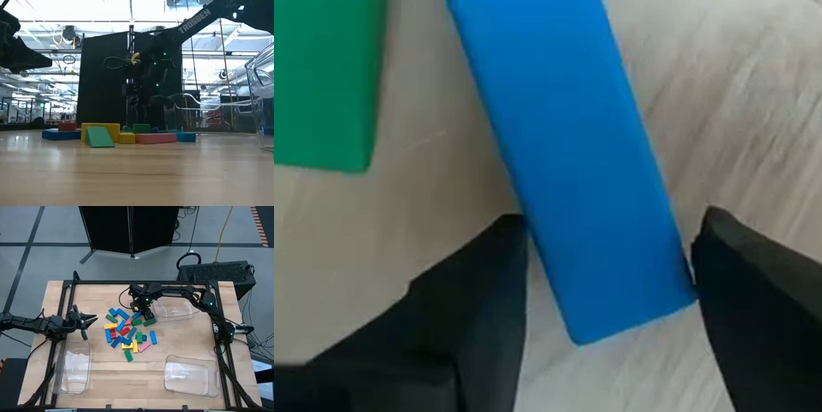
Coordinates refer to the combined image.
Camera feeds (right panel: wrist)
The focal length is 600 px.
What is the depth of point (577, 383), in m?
0.119
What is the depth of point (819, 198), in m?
0.117
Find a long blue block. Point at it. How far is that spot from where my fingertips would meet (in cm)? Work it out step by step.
Where the fingertips would meet: pixel (612, 234), depth: about 10.9 cm
Long blue block: pixel (559, 106), depth: about 9.7 cm
Ahead = object depth - fingertip depth = 9.7 - 10.9 = -1.2 cm
Right of the fingertips: about -1.0 cm
Down from the fingertips: about -2.3 cm
Distance = sqrt(ahead^2 + right^2 + down^2) = sqrt((-1.2)^2 + (-1.0)^2 + (-2.3)^2) = 2.8 cm
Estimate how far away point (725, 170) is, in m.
0.116
